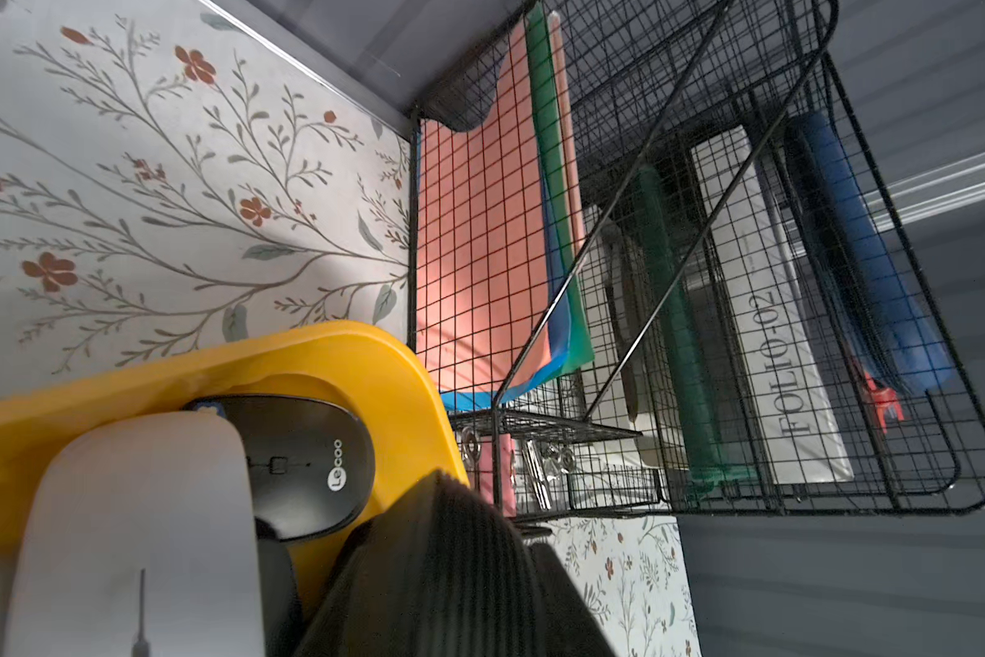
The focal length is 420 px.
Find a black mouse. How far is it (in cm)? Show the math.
Position in the image: (308, 445)
Endpoints: (260, 395), (345, 526)
Apparent size = √((345 - 260)² + (526 - 395)²) = 156 px
Real size ≈ 6.6 cm
Distance = focal length × real size / apparent size = 420 × 6.6 / 156 = 17.8 cm
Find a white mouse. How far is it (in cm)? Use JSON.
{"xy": [135, 599], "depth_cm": 10.7}
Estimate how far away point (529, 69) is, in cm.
24.9
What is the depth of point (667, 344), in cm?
36.3
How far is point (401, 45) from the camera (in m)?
0.305
